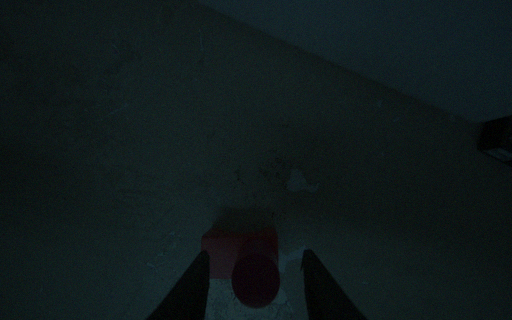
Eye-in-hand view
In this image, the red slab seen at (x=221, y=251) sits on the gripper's left.
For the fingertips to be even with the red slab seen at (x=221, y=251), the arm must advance 3.2 centimeters.
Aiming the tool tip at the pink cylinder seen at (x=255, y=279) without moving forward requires 0.1 centimeters right and 2.1 centimeters down.
